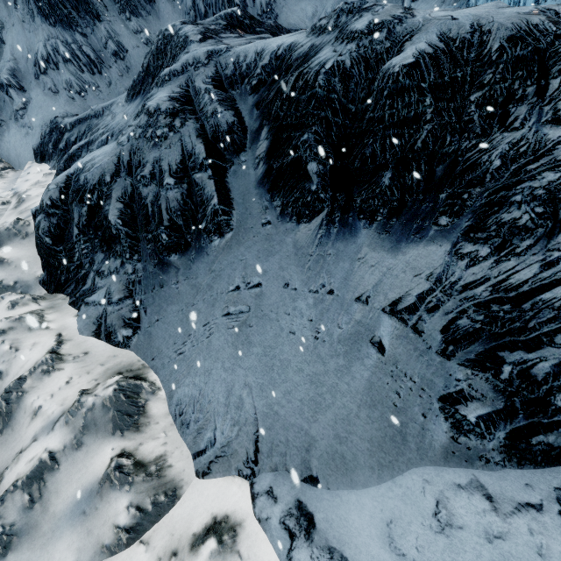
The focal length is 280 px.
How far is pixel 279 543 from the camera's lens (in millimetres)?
2738

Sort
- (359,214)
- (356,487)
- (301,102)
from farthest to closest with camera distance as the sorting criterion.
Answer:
(301,102) > (359,214) > (356,487)

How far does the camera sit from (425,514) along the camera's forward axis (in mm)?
2613

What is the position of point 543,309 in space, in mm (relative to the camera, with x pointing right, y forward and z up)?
(2529, 2693, -282)

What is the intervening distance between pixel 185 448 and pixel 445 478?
2899mm

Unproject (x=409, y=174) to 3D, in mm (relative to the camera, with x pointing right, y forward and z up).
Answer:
(1807, 3920, 1476)

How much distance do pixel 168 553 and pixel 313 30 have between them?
28.7 feet

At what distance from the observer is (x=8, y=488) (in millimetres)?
2930

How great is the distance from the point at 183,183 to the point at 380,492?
5621 millimetres

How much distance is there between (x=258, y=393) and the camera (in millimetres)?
3553

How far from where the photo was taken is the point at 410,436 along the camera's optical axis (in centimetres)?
295

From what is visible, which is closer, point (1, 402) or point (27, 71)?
point (1, 402)

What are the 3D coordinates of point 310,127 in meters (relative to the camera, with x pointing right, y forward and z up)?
(0.51, 4.72, 2.58)

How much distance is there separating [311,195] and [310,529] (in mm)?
4213

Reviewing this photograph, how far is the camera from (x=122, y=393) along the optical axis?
138 inches

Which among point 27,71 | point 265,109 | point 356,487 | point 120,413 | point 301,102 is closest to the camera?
point 356,487

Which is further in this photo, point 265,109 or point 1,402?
point 265,109

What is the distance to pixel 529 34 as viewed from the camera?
341 centimetres

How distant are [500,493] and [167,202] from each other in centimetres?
608

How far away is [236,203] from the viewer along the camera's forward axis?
17.1ft

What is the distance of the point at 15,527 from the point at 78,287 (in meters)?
3.89

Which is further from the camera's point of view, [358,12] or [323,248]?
[358,12]

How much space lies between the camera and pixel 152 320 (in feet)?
15.2
